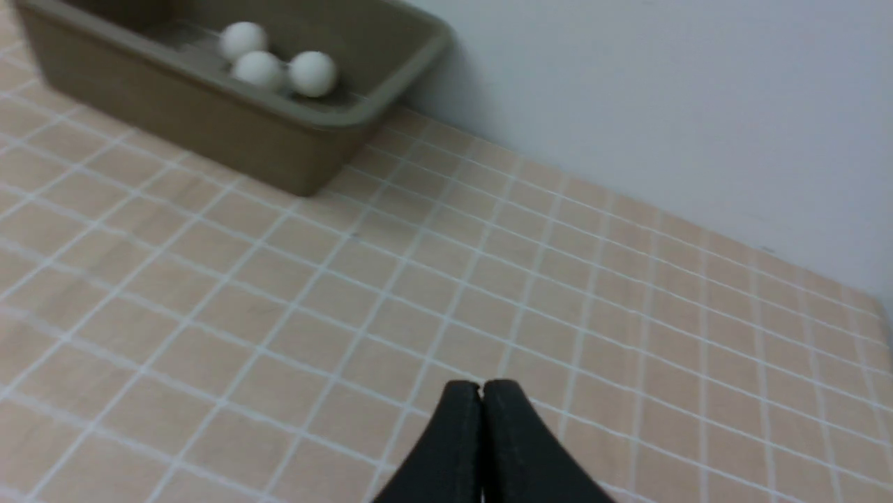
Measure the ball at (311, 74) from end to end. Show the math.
True span ~ 4.3 cm
Edges: (288, 74), (337, 74)
Span in the image = 337 - 288 = 49 px
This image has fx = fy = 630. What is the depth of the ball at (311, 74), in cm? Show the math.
Distance from the camera = focal length * true span / span in the image = 630 * 4.3 / 49 = 55.3 cm
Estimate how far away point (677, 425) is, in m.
0.424
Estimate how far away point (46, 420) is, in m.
0.320
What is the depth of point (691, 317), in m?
0.508
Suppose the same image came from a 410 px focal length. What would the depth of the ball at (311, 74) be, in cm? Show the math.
Distance from the camera = focal length * true span / span in the image = 410 * 4.3 / 49 = 36.0 cm
